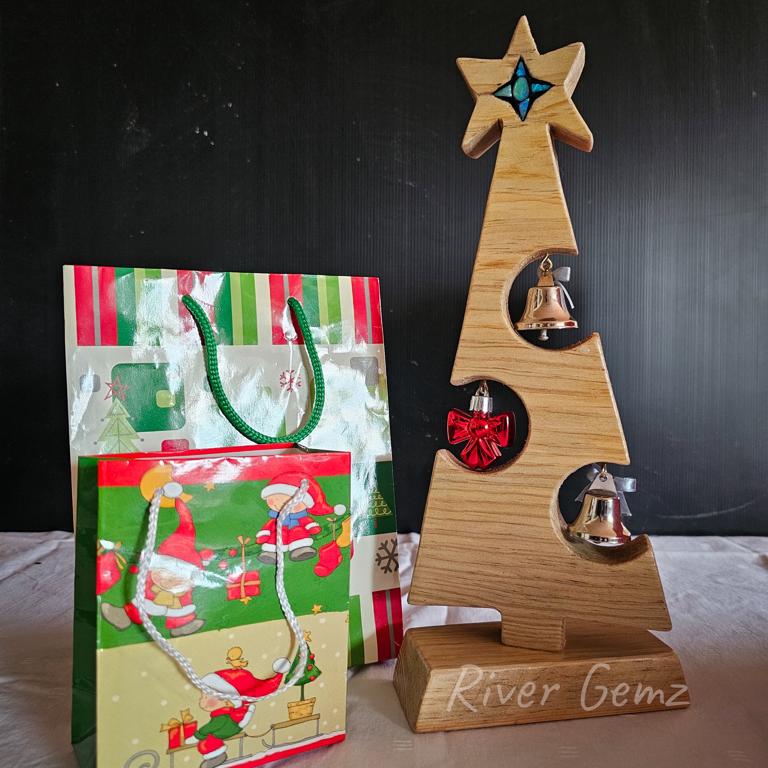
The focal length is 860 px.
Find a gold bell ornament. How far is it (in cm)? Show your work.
Position in the image: (603, 508)
Edge pixels: (597, 543), (605, 465)
Size in pixels = sqrt((605 - 597)^2 + (543 - 465)^2) = 78 px
Physical size: about 4.3 cm
Distance = focal length * physical size / size in pixels = 860 * 4.3 / 78 = 47.4 cm
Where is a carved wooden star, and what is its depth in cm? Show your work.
Position in the image: (524, 94)
Edge pixels: (474, 103), (577, 81)
Size in pixels = sqrt((577 - 474)^2 + (103 - 81)^2) = 105 px
Physical size: about 5.5 cm
Distance = focal length * physical size / size in pixels = 860 * 5.5 / 105 = 45.0 cm
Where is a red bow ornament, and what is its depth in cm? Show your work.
Position in the image: (481, 430)
Edge pixels: (481, 383), (482, 469)
Size in pixels = sqrt((482 - 481)^2 + (469 - 383)^2) = 86 px
Physical size: about 4.7 cm
Distance = focal length * physical size / size in pixels = 860 * 4.7 / 86 = 47.0 cm
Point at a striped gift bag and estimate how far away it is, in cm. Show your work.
Position in the image: (260, 385)
Edge pixels: (67, 266), (396, 524)
Size in pixels = sqrt((396 - 67)^2 + (524 - 266)^2) = 418 px
Physical size: about 23.1 cm
Distance = focal length * physical size / size in pixels = 860 * 23.1 / 418 = 47.5 cm
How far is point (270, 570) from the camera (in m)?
0.396
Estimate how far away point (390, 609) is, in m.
0.488
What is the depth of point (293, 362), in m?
0.483
